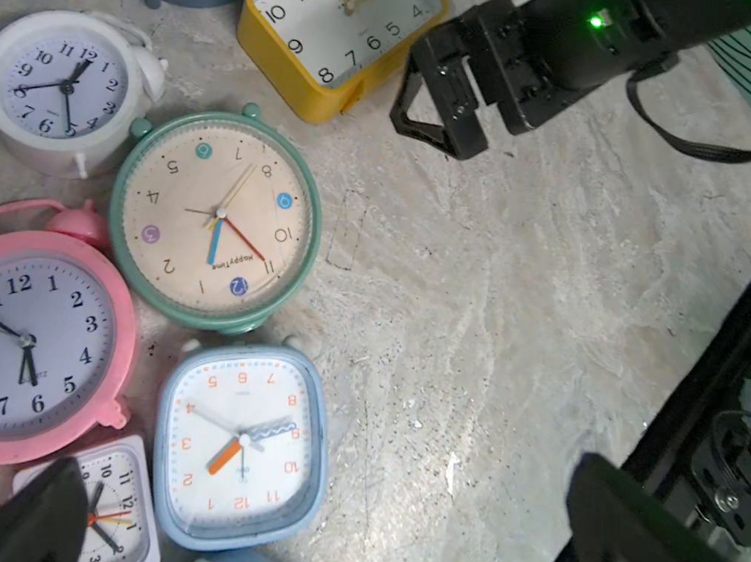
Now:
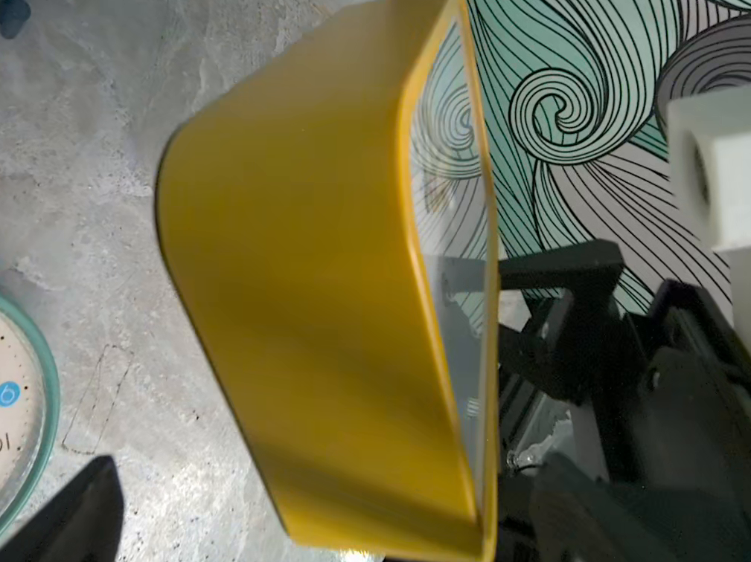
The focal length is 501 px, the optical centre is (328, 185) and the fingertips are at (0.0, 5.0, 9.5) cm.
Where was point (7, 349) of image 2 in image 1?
[279, 173]
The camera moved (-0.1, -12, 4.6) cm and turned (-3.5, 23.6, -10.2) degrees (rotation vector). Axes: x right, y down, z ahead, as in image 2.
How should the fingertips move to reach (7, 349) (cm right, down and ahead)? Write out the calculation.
In image 1: (279, 173)
Lens distortion: small
Corrected for the turn = (279, 173) rotated by (3.5, -23.6, 10.2) degrees = (55, 108)
Disparity in y = 108 − 349 = -241 px
Pixels from centre = 108 − 185 = -77 px
Depth = (focal length × move down − pixels from centre × move ahead) ÷ disparity = (501 × (-12) − (-77) × 4.6) ÷ (-241) = (-6012 − (-354.2)) ÷ (-241) = -5657.8 ÷ (-241) = 23.5 cm
Right of the camera ≈ -15.0 cm
Down from the camera ≈ 7.2 cm
From the fingertips = (right, down, depth) − fingertips = (-15.0, 7.2, 23.5) − (0.0, 5.0, 9.5) = (-15.0, 2.2, 14.0) cm
Between the fingers? no
